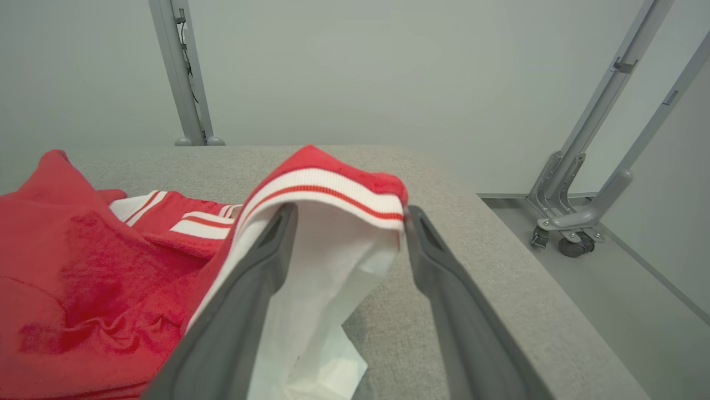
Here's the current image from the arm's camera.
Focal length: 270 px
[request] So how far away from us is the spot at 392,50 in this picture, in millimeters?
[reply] 576 millimeters
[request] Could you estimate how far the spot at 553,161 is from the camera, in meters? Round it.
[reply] 0.78 meters
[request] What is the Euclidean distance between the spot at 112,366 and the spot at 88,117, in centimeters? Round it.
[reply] 66 centimeters
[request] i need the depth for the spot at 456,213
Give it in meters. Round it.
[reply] 0.29 meters
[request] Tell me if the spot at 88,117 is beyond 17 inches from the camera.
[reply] yes
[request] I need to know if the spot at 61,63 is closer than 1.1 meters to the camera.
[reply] yes
